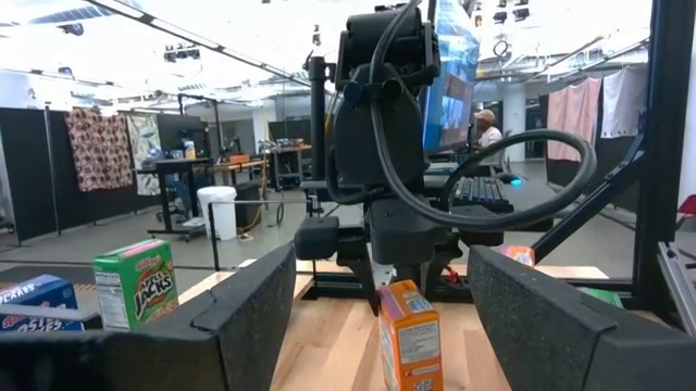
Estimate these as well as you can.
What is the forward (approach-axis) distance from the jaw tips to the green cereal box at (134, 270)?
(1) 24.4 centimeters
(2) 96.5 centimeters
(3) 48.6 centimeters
(1)
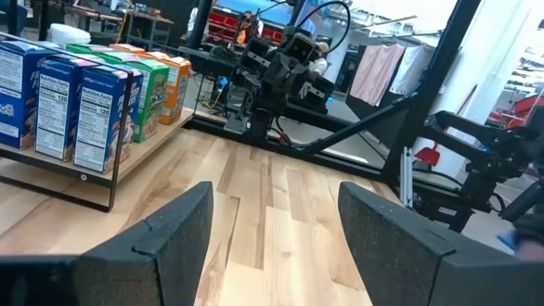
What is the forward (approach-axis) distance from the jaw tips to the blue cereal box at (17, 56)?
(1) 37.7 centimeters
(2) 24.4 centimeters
(2)
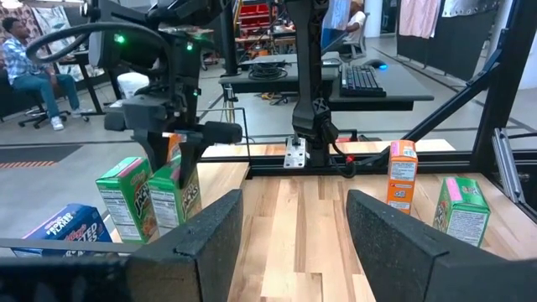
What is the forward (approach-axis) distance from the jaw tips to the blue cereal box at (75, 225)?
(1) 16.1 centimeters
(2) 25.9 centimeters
(1)
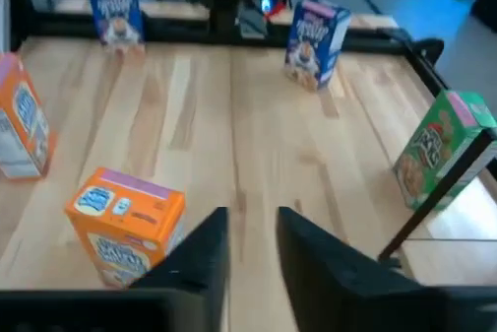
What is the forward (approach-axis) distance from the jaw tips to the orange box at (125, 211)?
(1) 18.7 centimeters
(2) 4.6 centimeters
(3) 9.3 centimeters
(3)
